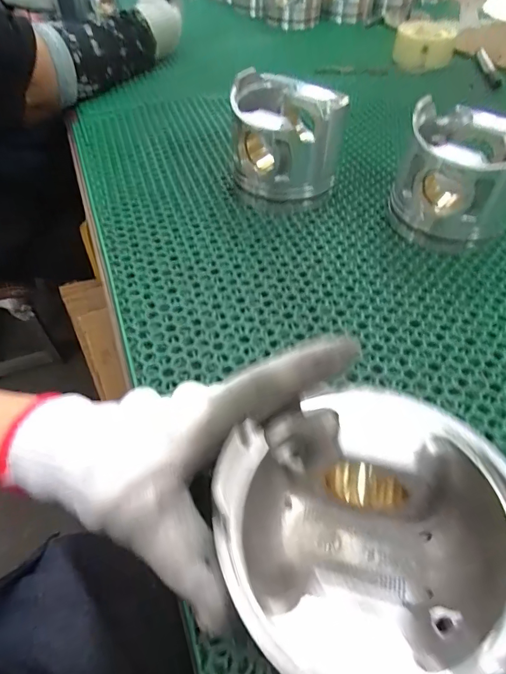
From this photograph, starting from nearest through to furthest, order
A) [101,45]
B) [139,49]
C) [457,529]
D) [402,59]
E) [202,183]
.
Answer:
1. [457,529]
2. [202,183]
3. [101,45]
4. [139,49]
5. [402,59]

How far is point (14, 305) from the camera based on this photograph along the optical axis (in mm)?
872

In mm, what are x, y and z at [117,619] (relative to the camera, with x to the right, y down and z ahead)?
(-113, 234, 345)

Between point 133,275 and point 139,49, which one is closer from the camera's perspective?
point 133,275

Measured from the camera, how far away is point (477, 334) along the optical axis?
328mm

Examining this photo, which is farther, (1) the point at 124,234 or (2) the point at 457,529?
(1) the point at 124,234

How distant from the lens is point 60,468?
0.185 metres

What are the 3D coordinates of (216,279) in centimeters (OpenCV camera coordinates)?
(-3.3, -5.1, 36.7)

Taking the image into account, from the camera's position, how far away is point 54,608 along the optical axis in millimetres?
344

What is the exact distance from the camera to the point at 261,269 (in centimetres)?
37.5

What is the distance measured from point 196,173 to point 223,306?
21.6 cm

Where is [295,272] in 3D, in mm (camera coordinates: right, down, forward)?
(38, -58, 372)

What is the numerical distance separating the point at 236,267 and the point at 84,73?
40.5 cm

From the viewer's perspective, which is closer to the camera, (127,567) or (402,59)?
(127,567)

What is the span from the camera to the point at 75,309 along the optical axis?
0.779 meters

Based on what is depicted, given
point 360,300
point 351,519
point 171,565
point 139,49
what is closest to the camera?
point 171,565

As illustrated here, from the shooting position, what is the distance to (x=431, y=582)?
7.43 inches

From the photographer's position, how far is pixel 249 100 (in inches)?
16.45

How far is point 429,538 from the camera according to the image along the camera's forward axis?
0.637 feet

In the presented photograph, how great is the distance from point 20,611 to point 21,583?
0.036m

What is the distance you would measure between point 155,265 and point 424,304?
237 mm

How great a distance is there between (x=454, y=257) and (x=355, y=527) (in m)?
0.280

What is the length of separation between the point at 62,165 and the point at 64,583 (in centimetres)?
60.0
